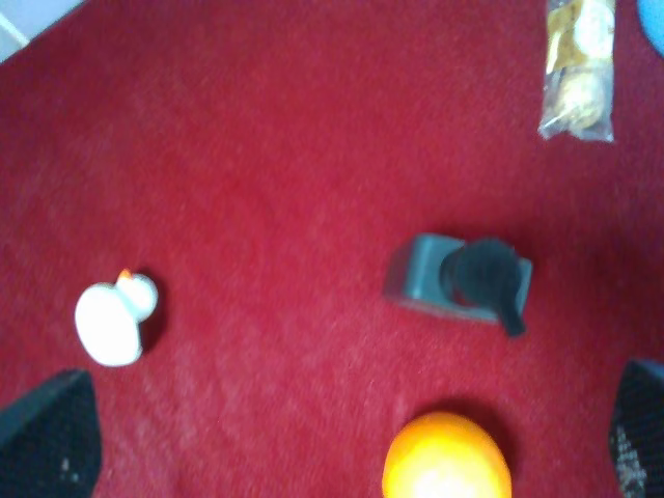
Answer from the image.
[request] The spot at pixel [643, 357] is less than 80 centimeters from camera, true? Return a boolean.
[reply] true
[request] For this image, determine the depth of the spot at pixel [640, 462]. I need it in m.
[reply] 0.114 meters
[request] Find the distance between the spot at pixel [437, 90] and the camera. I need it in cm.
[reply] 42.4 centimeters
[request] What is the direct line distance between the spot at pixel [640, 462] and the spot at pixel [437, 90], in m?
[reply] 0.343 meters
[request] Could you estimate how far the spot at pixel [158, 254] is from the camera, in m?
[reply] 0.402 meters
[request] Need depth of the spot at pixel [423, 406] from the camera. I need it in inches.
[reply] 16.4 inches
